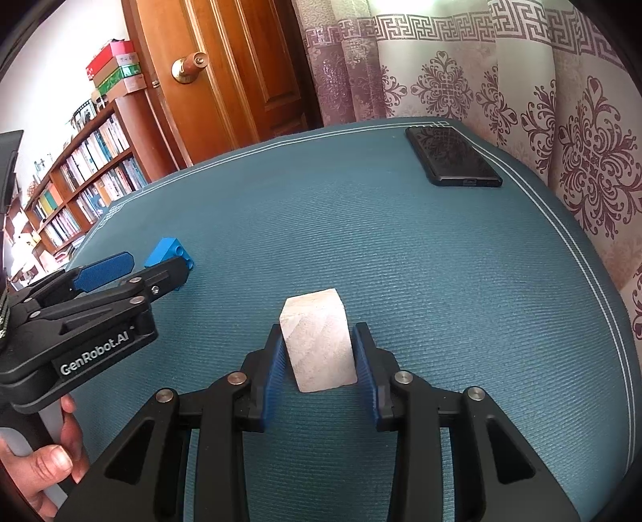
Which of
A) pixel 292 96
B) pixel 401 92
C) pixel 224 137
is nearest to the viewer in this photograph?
pixel 401 92

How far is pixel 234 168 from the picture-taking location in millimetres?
332

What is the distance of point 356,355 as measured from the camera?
104 mm

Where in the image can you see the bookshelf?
(88, 173)

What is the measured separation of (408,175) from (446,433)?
21.8 centimetres

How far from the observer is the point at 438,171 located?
201 mm

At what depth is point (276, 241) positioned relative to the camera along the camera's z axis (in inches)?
7.54

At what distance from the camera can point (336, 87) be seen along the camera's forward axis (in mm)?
417

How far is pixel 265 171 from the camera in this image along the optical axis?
292 millimetres

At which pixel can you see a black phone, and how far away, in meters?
[452, 157], 0.215 meters

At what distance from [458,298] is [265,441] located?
0.127 m

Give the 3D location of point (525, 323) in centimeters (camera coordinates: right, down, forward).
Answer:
(11.7, 3.1, 9.9)

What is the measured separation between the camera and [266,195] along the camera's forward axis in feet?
0.808

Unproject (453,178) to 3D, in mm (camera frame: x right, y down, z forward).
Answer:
(125, -81, 190)

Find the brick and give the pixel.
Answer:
[169, 253]

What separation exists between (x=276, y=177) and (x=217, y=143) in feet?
1.231

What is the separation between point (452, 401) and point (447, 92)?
18.04 inches

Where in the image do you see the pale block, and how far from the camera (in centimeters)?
(319, 345), 10.6 centimeters

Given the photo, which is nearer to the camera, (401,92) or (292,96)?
(401,92)

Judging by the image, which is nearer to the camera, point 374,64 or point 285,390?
point 285,390

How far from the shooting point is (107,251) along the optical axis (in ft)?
0.916
